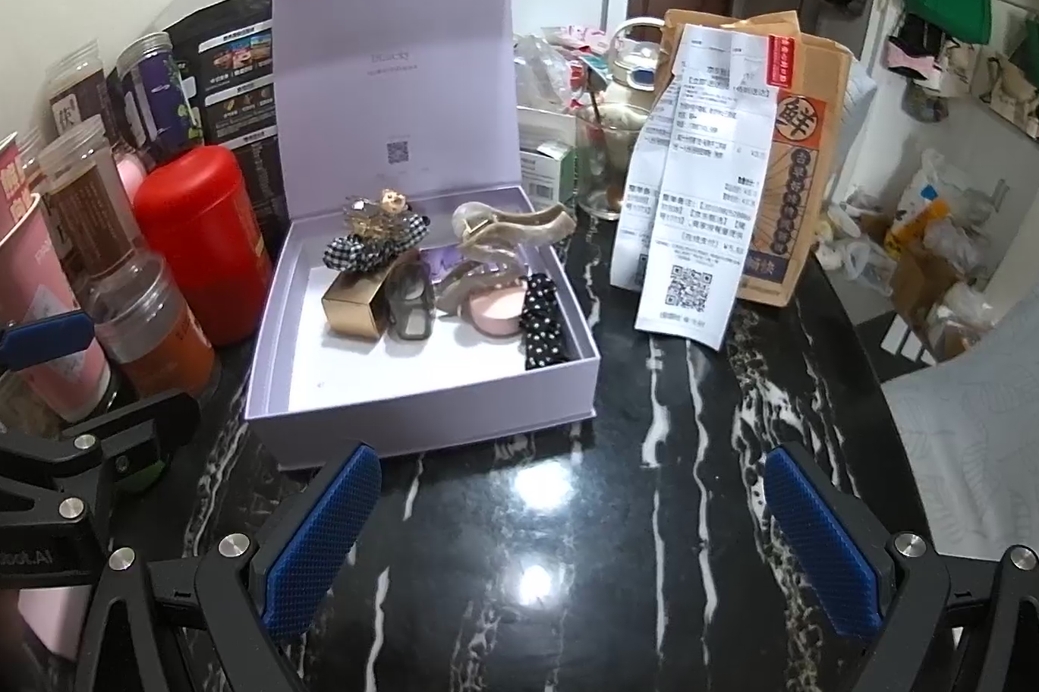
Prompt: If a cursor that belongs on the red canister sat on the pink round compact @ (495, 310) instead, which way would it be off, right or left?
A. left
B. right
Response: B. right

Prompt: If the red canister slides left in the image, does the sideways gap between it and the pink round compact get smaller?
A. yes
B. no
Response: B. no

